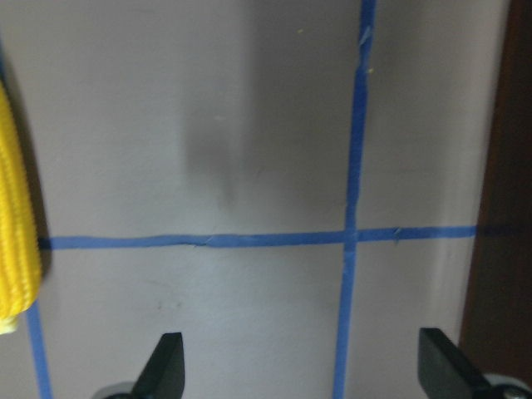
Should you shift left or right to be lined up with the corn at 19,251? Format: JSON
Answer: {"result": "left"}
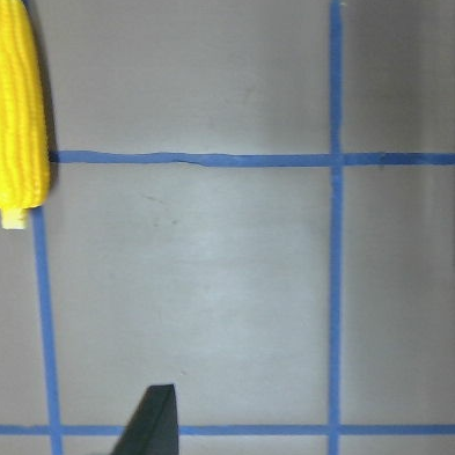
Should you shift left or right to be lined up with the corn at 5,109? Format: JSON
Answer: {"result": "left"}
